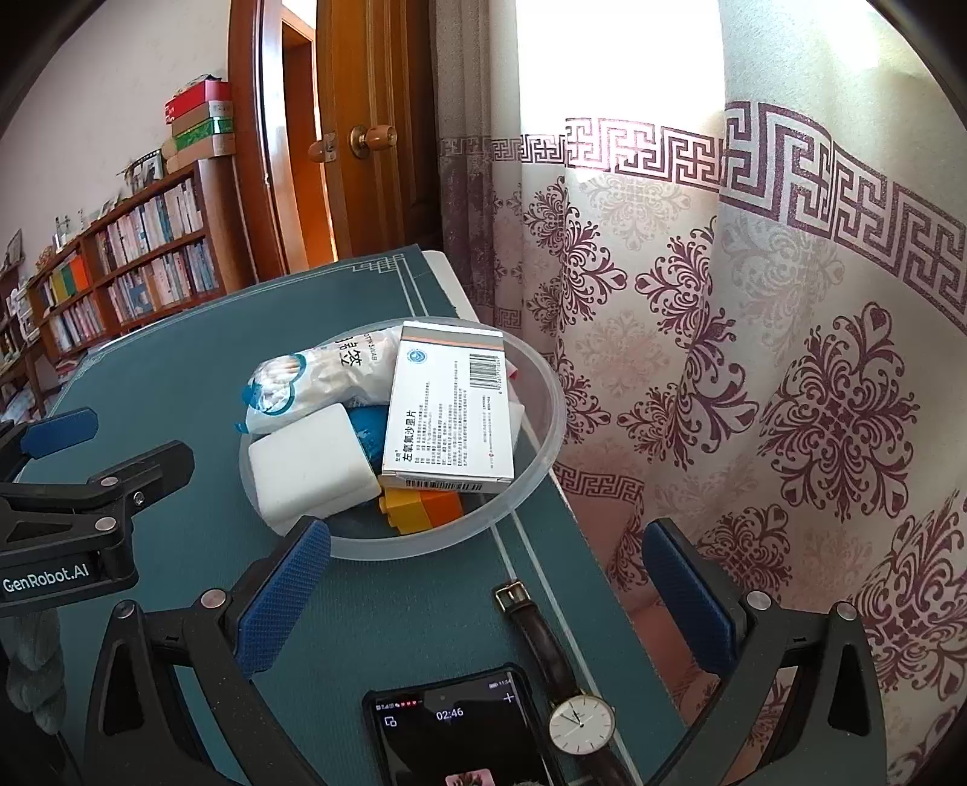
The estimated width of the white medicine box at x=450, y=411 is 6.4 cm.
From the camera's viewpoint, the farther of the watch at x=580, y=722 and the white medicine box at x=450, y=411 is the white medicine box.
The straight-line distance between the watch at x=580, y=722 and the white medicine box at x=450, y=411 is 16.8 cm.
